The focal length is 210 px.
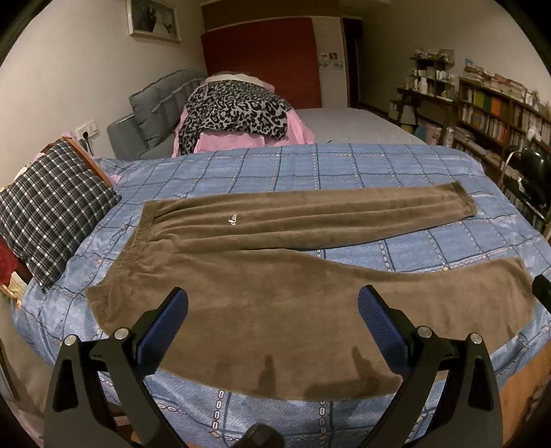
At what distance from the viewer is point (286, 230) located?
436 mm

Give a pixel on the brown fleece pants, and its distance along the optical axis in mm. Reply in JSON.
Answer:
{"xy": [261, 275], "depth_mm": 358}

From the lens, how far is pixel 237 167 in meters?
0.71

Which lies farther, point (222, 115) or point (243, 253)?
point (222, 115)

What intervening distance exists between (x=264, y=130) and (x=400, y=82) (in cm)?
326.6

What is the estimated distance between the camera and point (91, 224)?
1.677 ft

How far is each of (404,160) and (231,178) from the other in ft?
2.04

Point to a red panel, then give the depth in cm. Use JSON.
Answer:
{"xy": [261, 62], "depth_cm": 266.7}

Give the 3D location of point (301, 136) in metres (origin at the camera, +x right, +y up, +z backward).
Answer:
(0.163, 0.510, -1.102)

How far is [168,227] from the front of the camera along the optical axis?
46.7 centimetres

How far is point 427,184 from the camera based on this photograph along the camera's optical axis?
0.53 m

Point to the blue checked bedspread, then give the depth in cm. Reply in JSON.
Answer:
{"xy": [344, 165], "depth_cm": 65.6}

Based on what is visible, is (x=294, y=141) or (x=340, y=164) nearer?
(x=340, y=164)

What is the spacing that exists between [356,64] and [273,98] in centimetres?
456.2

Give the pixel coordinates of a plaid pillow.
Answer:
(51,214)

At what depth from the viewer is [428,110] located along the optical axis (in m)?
2.21

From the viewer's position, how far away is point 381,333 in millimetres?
80

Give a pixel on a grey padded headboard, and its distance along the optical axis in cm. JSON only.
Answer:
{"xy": [155, 103], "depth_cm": 110.7}

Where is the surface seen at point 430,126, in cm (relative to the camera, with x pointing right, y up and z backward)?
(222.6, 142.4, -210.7)

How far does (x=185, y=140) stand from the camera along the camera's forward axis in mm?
1217

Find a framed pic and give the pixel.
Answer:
(153, 15)

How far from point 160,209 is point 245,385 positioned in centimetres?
46.0

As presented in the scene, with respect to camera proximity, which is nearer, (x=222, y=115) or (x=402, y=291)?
(x=402, y=291)
